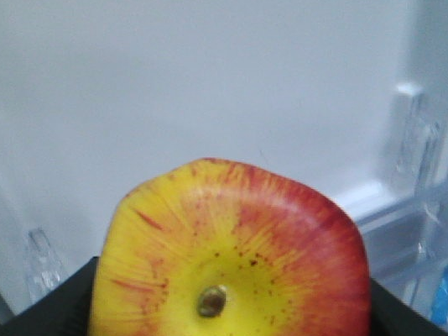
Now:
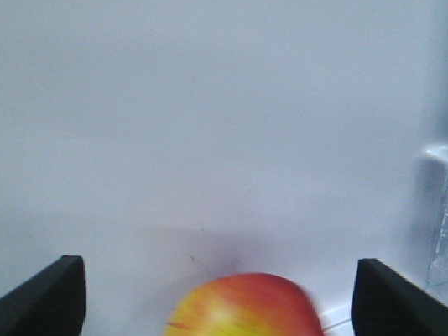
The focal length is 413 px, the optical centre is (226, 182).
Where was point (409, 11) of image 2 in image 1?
[392, 6]
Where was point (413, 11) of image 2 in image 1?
[393, 6]
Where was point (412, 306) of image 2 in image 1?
on the gripper
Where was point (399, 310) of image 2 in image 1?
on the gripper
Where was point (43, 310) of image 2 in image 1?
on the gripper
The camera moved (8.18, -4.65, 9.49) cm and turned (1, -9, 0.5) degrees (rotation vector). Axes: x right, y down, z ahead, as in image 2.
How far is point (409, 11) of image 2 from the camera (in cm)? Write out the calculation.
Same point in image 1: (392, 6)
Lens distortion: small
Without the rotation = (392, 6) rotated by (-1, 9, -0.5) degrees = (470, -1)
Disparity in x = 470 - 409 = 61 px
Pixels from centre = 470 - 226 = 244 px
Depth = (focal length · move right - pixels from centre · move ahead) / disparity = (413 · 8.18 - 244 · 9.49) / 61 = (3378.34 - 2315.56) / 61 = 1062.78 / 61 = 17.4 cm
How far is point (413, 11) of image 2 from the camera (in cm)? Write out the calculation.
Same point in image 1: (393, 6)
Lens distortion: small
Without the rotation = (393, 6) rotated by (-1, 9, -0.5) degrees = (471, -1)
Disparity in x = 471 - 413 = 58 px
Pixels from centre = 471 - 226 = 245 px
Depth = (focal length · move right - pixels from centre · move ahead) / disparity = (413 · 8.18 - 245 · 9.49) / 58 = (3378.34 - 2325.05) / 58 = 1053.29 / 58 = 18.2 cm
